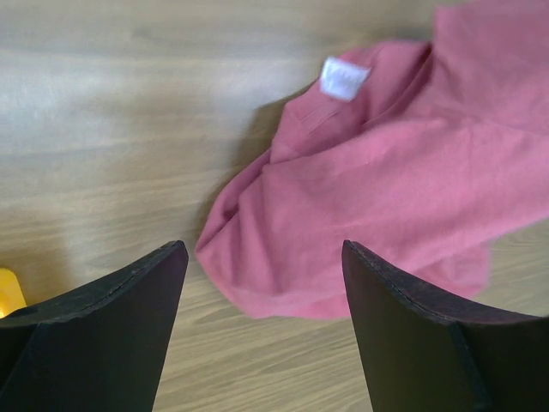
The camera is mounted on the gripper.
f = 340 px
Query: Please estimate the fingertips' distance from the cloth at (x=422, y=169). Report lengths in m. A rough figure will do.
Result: 0.14
